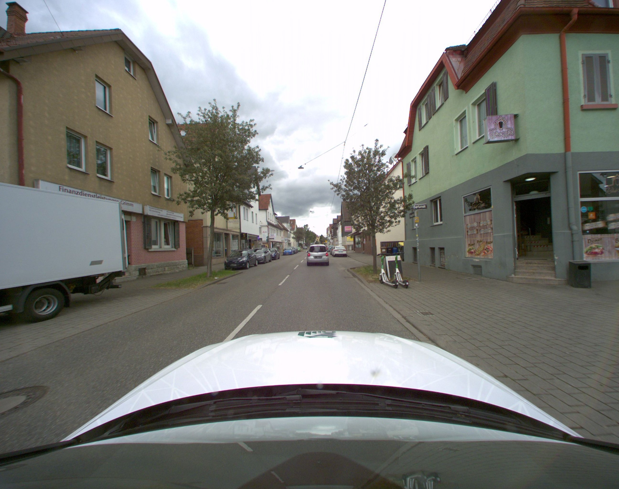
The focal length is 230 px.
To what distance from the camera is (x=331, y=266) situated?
16285 mm

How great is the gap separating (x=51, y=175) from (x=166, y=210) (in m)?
5.82

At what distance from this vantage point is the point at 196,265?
19.5m

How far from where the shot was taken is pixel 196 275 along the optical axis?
13.2 metres

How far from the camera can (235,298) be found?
7202 millimetres

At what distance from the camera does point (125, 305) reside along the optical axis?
21.6 feet

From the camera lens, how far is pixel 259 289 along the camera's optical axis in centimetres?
857

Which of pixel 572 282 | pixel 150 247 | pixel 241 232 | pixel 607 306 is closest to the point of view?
pixel 607 306

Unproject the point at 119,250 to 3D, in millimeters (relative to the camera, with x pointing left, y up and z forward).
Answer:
(6087, -223, 7260)

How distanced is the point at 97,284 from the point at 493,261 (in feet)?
43.2

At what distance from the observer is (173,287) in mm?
9468

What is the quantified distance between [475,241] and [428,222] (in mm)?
4140

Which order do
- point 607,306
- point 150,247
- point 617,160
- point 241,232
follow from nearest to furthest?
point 607,306
point 617,160
point 150,247
point 241,232

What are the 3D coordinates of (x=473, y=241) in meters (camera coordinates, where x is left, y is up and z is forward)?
(-6.74, 0.04, 9.78)

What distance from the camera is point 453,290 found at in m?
7.09

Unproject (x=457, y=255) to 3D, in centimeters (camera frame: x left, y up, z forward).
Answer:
(-660, -55, 1066)

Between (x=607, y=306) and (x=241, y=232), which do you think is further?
(x=241, y=232)

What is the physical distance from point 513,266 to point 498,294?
2.35m

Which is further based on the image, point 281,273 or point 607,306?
point 281,273

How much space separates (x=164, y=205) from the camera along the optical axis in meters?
14.2

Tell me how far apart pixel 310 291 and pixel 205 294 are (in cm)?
369

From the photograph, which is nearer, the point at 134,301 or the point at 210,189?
the point at 134,301

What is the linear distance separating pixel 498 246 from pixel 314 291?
673cm
